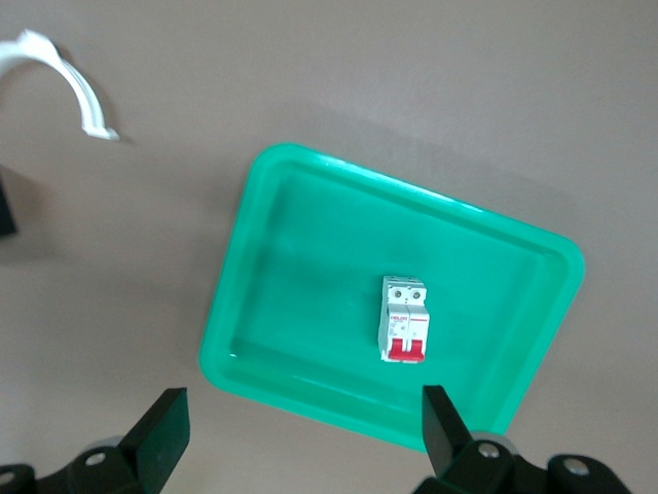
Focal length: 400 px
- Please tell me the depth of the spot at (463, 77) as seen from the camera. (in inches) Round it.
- 14 in
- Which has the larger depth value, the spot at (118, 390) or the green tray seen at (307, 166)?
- the spot at (118, 390)
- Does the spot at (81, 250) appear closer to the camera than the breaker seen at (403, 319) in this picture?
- no
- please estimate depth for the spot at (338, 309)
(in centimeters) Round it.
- 42 cm
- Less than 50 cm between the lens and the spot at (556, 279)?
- yes
